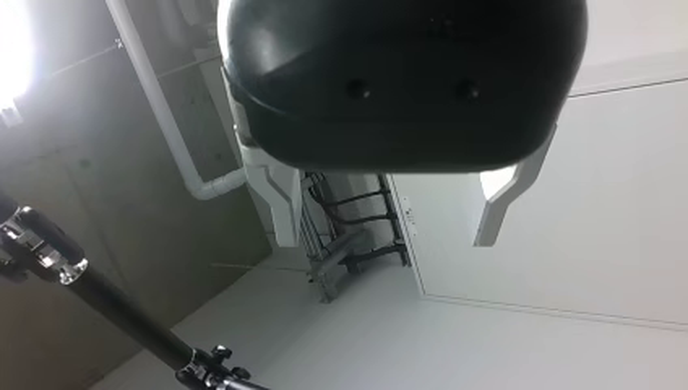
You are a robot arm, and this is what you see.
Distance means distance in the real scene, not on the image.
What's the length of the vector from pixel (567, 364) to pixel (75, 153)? 6.5 ft
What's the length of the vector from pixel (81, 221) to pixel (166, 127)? 2.6 ft
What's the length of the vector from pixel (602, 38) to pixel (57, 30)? 6.6 ft
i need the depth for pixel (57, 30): 6.6 ft
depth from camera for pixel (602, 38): 4.3 ft
